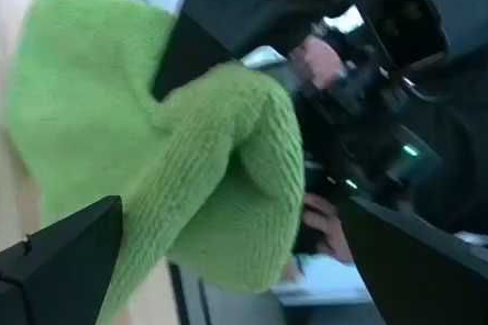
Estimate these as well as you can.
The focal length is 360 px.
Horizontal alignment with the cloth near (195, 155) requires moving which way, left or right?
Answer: left
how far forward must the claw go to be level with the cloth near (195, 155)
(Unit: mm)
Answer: 7
